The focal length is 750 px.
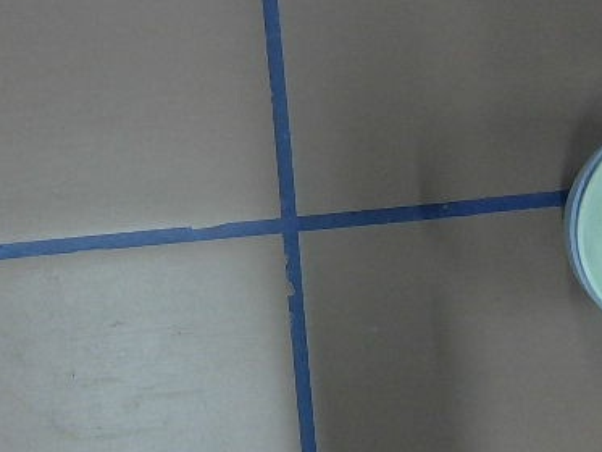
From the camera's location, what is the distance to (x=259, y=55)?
48.0 cm

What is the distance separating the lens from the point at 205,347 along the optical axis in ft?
1.601

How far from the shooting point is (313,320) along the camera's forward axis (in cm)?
49.1

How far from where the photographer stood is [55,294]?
0.481 metres

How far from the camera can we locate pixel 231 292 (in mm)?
487

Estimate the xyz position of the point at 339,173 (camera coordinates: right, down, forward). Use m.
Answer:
(0.025, -0.034, 0.486)

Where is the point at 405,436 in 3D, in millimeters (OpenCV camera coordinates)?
(69, 140, 498)

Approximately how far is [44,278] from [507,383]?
312 millimetres

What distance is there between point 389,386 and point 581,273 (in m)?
0.139

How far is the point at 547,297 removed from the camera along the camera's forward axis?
1.638 feet

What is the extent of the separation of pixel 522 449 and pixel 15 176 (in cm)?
37.8

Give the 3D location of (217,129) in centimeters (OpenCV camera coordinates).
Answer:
(-5.4, -6.2, 48.1)

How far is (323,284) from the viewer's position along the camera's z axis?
1.607 feet

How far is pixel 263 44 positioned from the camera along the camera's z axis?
0.479m

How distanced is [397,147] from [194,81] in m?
0.137

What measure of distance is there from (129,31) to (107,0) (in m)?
0.024

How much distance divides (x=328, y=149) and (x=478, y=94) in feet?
0.332

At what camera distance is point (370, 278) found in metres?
0.491
